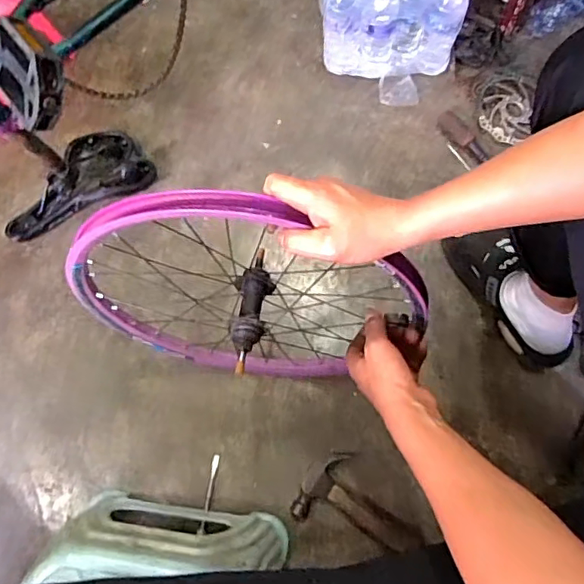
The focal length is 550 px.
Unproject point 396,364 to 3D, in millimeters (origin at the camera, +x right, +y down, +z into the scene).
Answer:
(109, 71, 562)

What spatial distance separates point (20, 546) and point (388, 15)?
0.94 meters

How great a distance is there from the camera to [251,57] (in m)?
1.03

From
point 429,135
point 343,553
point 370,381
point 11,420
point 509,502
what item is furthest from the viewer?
point 429,135

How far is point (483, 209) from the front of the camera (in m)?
0.43

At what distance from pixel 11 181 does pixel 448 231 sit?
2.775ft

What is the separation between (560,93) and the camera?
443mm

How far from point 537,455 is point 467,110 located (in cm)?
60.1

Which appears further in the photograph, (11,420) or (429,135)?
(429,135)

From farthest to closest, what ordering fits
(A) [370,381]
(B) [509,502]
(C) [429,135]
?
(C) [429,135] > (A) [370,381] > (B) [509,502]

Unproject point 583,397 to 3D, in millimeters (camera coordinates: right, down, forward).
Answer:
(439, 155, 809)

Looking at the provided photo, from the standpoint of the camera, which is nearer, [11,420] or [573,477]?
[573,477]

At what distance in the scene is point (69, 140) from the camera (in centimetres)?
98.3

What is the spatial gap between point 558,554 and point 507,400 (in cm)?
46.0

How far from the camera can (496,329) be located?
843mm

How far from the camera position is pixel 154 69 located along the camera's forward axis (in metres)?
1.06

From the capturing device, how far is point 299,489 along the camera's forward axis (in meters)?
0.79

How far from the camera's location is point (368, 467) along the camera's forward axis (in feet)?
2.61

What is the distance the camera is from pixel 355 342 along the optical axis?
2.152ft

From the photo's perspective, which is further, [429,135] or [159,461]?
[429,135]

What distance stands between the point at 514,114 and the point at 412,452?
72.6 cm

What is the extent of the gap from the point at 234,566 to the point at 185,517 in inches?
5.90

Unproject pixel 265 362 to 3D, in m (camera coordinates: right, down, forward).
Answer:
(-0.037, 0.102, 0.841)
